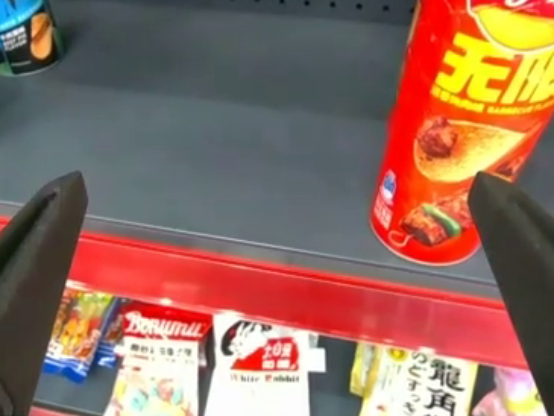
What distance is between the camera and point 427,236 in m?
0.268

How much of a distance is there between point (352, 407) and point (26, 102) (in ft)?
1.707

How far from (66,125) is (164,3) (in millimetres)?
205

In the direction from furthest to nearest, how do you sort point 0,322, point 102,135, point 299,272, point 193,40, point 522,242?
point 193,40 → point 102,135 → point 299,272 → point 522,242 → point 0,322

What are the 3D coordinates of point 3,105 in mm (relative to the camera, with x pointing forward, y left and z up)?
(383, 219, 82)

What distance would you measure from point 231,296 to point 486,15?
0.193 meters

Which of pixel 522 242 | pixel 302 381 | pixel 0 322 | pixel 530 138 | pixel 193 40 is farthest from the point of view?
pixel 302 381

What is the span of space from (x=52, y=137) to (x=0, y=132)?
0.138ft

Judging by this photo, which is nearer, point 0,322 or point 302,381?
point 0,322

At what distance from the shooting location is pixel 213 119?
377 millimetres

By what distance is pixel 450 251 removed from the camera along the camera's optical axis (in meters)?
0.276

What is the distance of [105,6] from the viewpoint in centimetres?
50.1

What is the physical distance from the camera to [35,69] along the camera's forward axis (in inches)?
16.15

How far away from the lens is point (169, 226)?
30.0 centimetres

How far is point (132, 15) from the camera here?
489mm

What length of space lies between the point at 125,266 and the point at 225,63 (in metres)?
0.217

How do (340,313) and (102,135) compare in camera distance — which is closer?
(340,313)

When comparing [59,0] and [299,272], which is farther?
[59,0]

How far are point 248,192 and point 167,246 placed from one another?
66 millimetres

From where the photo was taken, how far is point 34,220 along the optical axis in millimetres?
101

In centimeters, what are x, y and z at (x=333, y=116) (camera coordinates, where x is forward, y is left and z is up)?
(38.5, -4.2, 7.0)

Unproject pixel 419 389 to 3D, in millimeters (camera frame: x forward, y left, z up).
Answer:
(644, -177, -228)

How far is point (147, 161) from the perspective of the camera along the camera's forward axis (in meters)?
0.341
